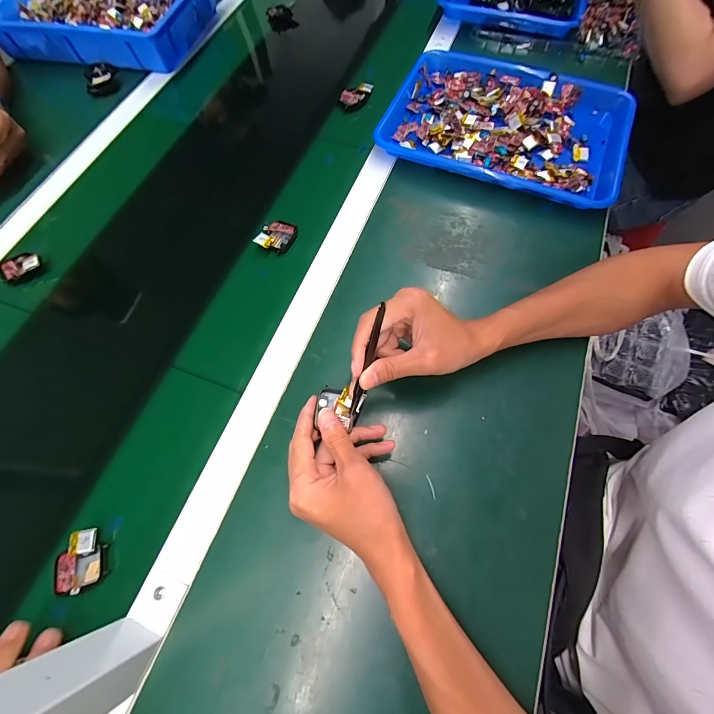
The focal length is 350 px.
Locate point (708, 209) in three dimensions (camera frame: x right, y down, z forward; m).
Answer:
(1.476, -0.620, 1.477)

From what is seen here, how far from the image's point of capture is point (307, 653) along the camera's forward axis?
0.29 meters

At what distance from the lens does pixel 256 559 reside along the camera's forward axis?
0.32 metres

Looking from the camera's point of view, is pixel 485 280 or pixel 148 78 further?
pixel 148 78

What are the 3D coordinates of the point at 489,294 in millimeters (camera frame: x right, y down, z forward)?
(161, -76, 426)

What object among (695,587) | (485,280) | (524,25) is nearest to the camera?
(695,587)

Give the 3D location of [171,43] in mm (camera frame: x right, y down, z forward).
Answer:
(-317, -536, 601)

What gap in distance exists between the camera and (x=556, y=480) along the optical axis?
0.34 m

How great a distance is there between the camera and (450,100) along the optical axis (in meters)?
0.52

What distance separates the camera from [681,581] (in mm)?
269

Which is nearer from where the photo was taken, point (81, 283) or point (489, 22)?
point (489, 22)

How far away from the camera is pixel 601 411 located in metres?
0.70

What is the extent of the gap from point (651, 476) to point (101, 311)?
1.17 metres

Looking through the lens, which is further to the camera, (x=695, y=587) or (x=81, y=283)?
(x=81, y=283)

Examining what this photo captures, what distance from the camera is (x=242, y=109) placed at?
4.235 feet

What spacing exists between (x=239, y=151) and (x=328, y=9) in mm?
709

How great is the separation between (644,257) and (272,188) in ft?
5.21

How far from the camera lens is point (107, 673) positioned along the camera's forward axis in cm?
23.9

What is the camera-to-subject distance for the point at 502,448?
1.160ft

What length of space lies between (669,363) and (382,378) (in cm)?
67.0

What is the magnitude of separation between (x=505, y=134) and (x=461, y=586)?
571 mm

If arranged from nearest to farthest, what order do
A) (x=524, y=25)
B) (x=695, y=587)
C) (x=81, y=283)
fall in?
(x=695, y=587), (x=524, y=25), (x=81, y=283)

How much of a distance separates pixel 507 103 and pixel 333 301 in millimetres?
405
